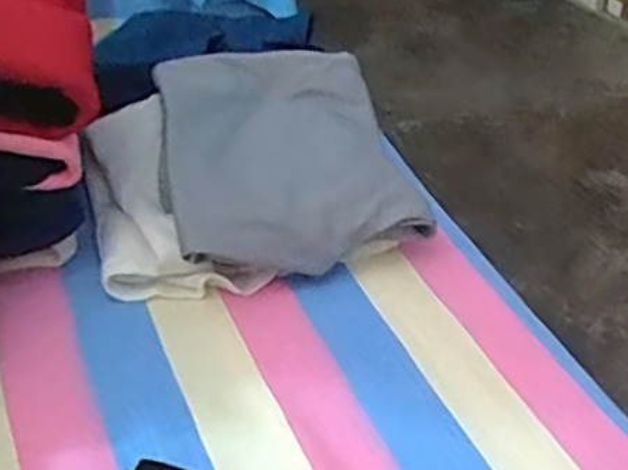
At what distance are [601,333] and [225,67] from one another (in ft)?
3.006

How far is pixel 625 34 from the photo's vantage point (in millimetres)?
2329

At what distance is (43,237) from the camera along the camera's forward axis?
66.3 centimetres

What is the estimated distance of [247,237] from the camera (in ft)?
2.168

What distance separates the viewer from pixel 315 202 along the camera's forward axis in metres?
0.705

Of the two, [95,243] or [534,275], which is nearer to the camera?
[95,243]

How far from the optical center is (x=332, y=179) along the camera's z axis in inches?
28.87

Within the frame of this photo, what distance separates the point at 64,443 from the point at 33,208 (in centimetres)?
18.2

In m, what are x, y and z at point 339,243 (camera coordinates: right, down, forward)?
(0.020, 0.007, 0.680)

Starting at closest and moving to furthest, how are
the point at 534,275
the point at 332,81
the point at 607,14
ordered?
the point at 332,81
the point at 534,275
the point at 607,14

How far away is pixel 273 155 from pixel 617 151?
4.461ft

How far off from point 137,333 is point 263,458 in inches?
6.26

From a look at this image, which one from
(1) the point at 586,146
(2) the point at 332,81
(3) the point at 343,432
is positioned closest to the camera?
(3) the point at 343,432

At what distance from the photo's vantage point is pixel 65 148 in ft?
2.057

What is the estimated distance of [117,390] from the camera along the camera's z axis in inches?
23.36

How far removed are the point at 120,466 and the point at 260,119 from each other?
345mm

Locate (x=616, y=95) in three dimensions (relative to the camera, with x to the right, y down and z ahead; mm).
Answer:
(757, -351, 2103)

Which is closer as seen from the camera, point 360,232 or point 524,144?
point 360,232

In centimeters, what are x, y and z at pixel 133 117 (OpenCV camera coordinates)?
(-16.0, -10.4, 77.1)

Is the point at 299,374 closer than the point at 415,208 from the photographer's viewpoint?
Yes

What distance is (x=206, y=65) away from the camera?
800mm

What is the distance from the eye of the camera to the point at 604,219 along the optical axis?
1.667 meters

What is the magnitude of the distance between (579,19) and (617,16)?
4.28 inches
